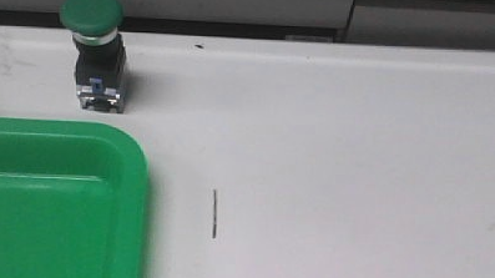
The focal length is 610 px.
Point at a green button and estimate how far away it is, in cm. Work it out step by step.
Pixel: (90, 13)
Endpoints: (60, 13), (122, 13)
Size in the image = 122 - 60 = 62 px
True size ≈ 3.7 cm
Depth = focal length * true size / size in the image = 610 * 3.7 / 62 = 36.4 cm
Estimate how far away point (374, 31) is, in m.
0.499
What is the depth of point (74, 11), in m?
0.378
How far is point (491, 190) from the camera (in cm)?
43.1
